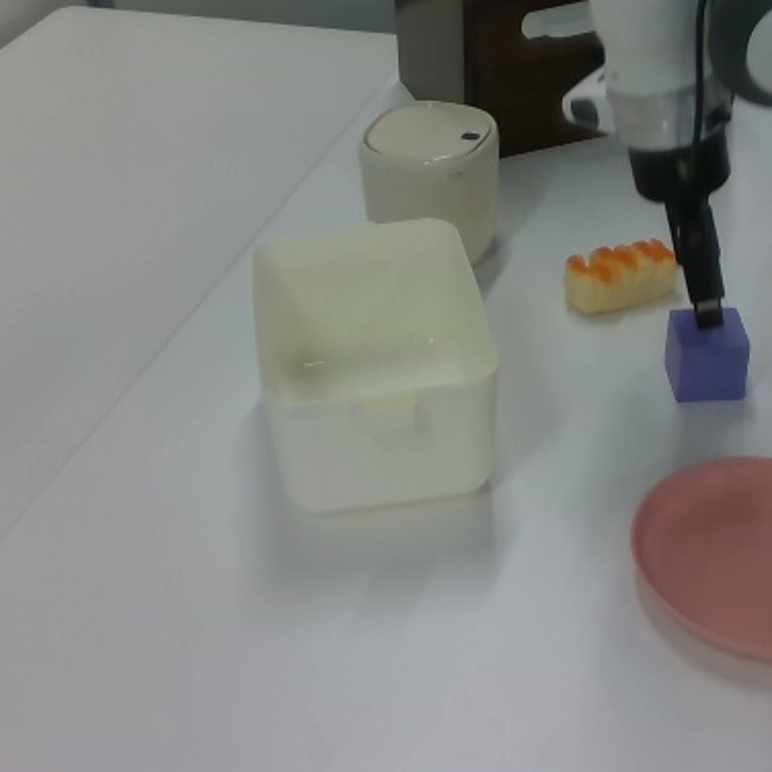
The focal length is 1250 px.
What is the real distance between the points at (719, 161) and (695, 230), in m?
0.06
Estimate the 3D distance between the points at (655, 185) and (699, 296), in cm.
9.2
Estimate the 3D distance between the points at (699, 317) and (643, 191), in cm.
11.5
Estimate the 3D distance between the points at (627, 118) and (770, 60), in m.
0.16
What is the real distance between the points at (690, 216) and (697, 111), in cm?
9.2
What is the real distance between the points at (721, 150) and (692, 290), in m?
0.11
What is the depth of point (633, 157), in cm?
96.6
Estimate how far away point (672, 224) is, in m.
0.99
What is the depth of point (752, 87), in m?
0.81
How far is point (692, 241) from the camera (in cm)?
94.7
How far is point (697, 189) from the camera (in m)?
0.95
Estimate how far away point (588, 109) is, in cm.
97.7
